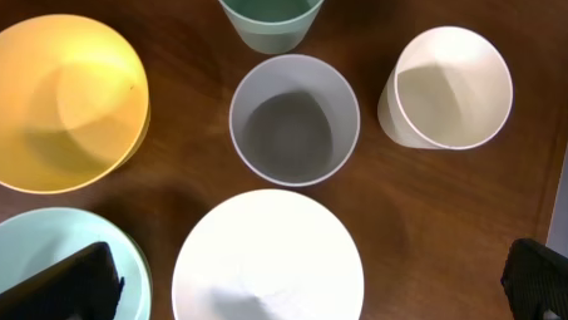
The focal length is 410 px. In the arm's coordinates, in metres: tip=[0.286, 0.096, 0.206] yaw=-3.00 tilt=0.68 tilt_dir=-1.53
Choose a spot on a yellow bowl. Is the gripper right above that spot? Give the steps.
Yellow bowl: at (54, 106)
Spot straight below the gripper: (290, 226)
Gap right in the picture ≈ -0.179 m
Gap up in the picture ≈ 0.085 m
Picture right, in the arm's axes = (cos(yaw), sin(yaw)) = (cos(-3.00), sin(-3.00)) = (-0.990, -0.141)
Picture up, in the arm's axes = (-sin(yaw), cos(yaw)) = (0.141, -0.990)
Move = gap right * picture right + gap up * picture up = -0.179 * (-0.990, -0.141) + 0.085 * (0.141, -0.990) = (0.189, -0.059) m
Goal = tip + move = (0.286, 0.096) + (0.189, -0.059) = (0.475, 0.037) m
Distance to move = sqrt(0.189^2 + (-0.059)^2) = 0.198 m
Lined up (within 0.02 m)? 0.198 >= 0.02, so no
